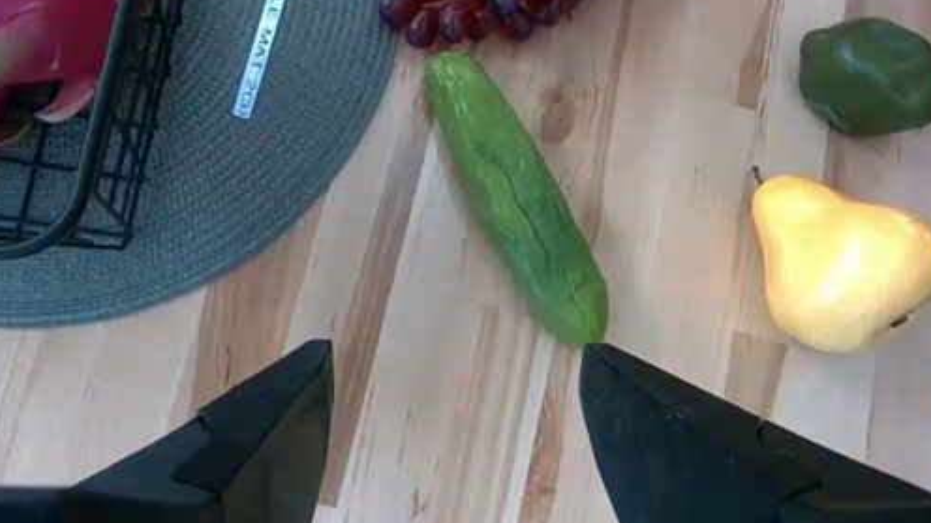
Which way does the cucumber at column 507, row 182 slide in the picture if it's pulled toward the yellow pear at column 856, row 259, left or right?
=> right
Holding the gripper still, which way must the yellow pear at column 856, row 259 be shifted, left or right as the camera sees it, to end up at the gripper?
=> left
Sliding a ruler held flat across the picture from its bottom edge upward, which of the avocado at column 873, row 66 or the cucumber at column 507, row 182 does the ruler reach first?
=> the cucumber
If I poke the avocado at column 873, row 66 on its right side, will it slide toward the centre of the photo?
=> yes
For someone being photographed and looking back at this camera, is the avocado at column 873, row 66 on their right or left?
=> left
